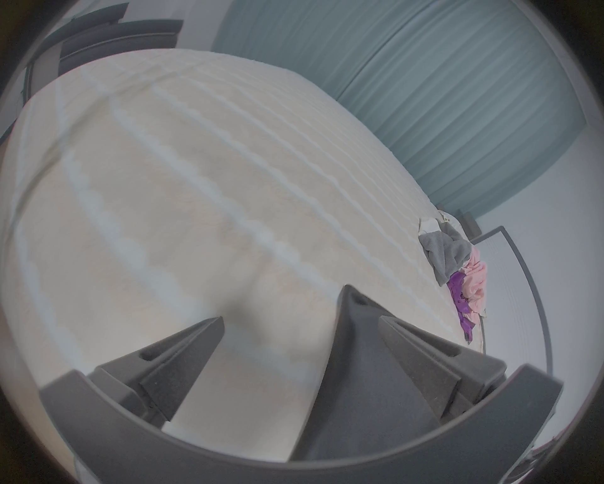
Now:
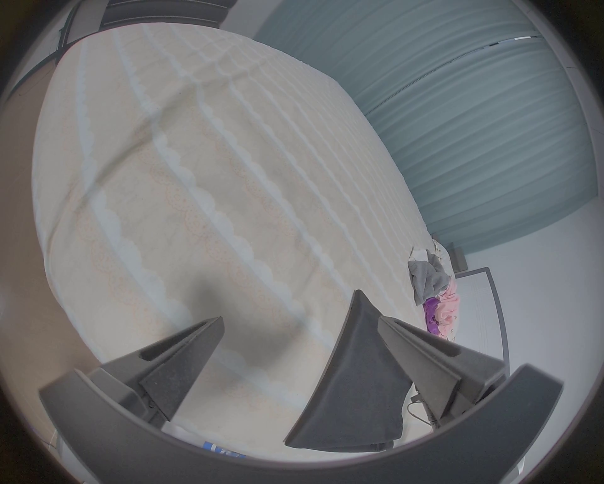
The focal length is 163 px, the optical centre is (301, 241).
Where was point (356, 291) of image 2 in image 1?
[344, 288]
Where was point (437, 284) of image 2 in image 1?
[458, 255]
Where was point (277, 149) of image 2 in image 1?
[202, 127]
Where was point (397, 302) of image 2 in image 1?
[416, 289]
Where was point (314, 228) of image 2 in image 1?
[257, 208]
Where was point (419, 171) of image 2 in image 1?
[407, 143]
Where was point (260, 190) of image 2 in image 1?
[167, 173]
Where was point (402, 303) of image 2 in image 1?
[422, 288]
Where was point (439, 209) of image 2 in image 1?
[436, 177]
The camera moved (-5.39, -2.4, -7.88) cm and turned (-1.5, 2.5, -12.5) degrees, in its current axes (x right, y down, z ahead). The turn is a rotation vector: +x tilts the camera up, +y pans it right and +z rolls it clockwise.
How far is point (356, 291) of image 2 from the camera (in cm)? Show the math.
In image 1: (344, 288)
Lens distortion: small
Without the rotation = (344, 288) rotated by (1.5, -2.5, 12.5) degrees = (326, 290)
Shift in x = 326 - 356 = -30 px
Pixels from centre = 326 - 301 = 25 px
Depth = (focal length × move right - pixels from centre × move ahead) / shift = (163 × (-5.39) - 25 × (-7.88)) / (-30) = (-878.57 - (-197)) / (-30) = -681.57 / (-30) = 22.7 cm
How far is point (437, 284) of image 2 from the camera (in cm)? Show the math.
In image 1: (458, 255)
Lens distortion: too large to triangulate
Depth ≈ 42.4 cm
